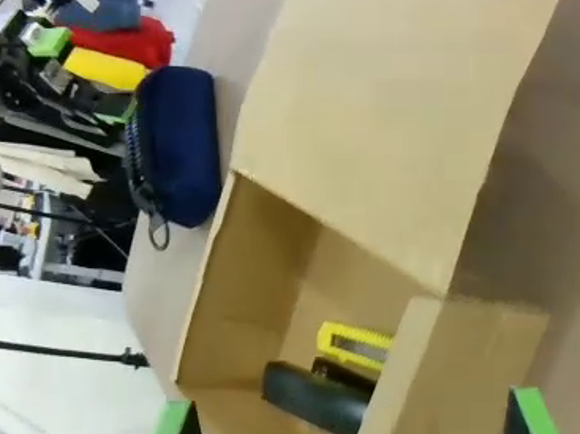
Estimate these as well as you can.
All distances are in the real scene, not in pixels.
- straight-line distance pixel (x=3, y=82) to pixel (x=217, y=376): 0.325 meters
- direct distance pixel (x=231, y=35)–pixel (x=538, y=258): 0.538 meters
- pixel (x=538, y=258) distance to camera: 0.283 meters
- pixel (x=3, y=82) depth value: 0.470 meters
- camera depth of pixel (x=376, y=319): 0.385 meters
